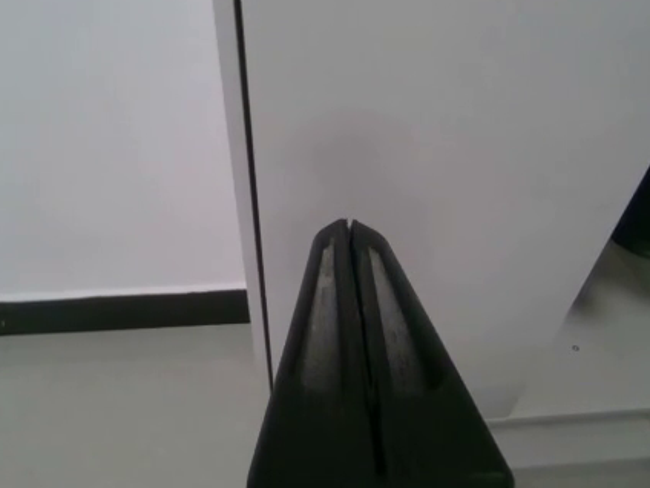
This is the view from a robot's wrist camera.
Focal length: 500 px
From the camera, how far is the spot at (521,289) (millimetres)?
Roughly 323 millimetres
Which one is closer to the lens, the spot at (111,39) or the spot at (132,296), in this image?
The spot at (111,39)
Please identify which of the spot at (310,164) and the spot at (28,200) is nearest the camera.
The spot at (310,164)
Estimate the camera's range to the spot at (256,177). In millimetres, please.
Roughly 230 millimetres
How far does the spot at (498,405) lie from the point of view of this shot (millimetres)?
Roughly 428 millimetres
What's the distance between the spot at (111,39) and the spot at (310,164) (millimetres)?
Roughly 297 millimetres
